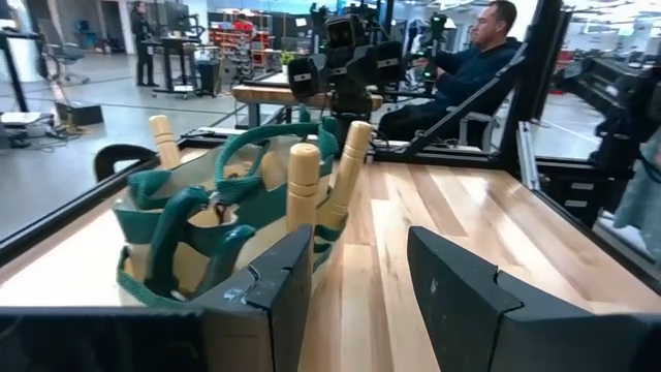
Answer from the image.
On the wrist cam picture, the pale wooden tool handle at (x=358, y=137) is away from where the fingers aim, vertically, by 0.004 metres up.
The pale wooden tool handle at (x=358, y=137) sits 0.260 metres from the camera.
